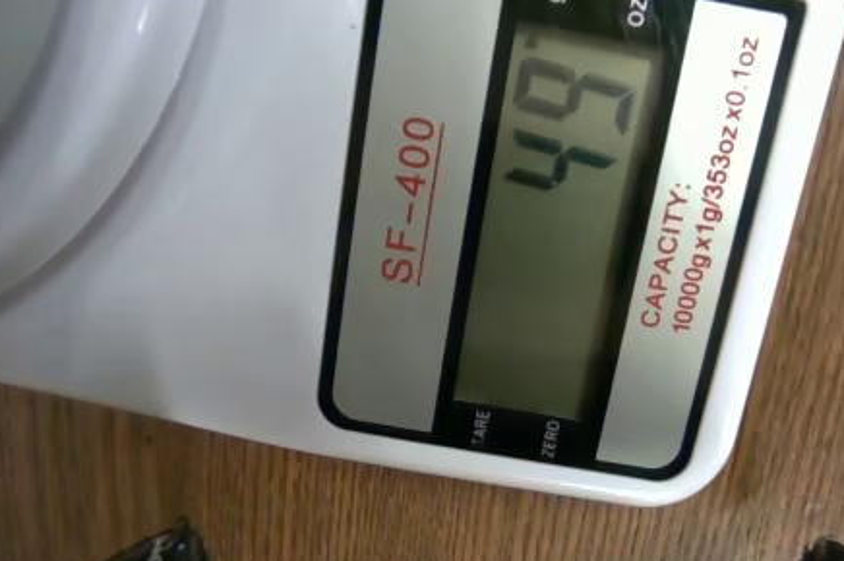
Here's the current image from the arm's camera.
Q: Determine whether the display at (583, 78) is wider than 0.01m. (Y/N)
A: Y
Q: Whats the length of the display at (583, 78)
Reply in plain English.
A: Estimated 0.052m.
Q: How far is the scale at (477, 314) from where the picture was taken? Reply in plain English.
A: I'd estimate 0.090m.
